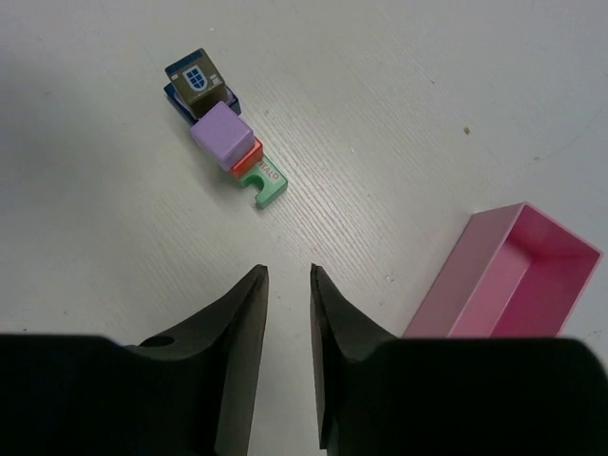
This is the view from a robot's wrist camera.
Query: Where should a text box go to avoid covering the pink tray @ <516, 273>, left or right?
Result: Left.
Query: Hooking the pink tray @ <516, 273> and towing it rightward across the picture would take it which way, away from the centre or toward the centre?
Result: Away from the centre.
